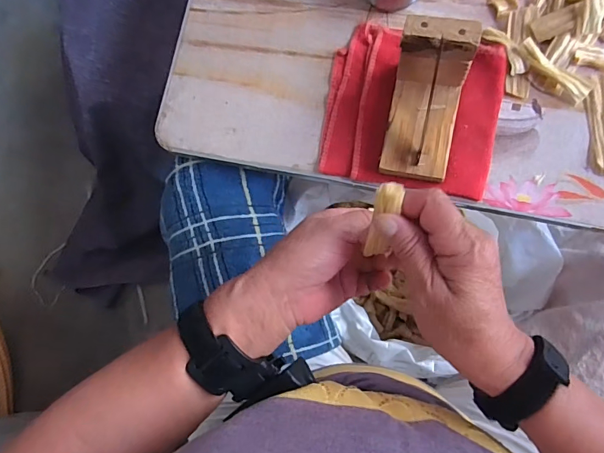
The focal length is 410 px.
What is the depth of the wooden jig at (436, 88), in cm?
35.7
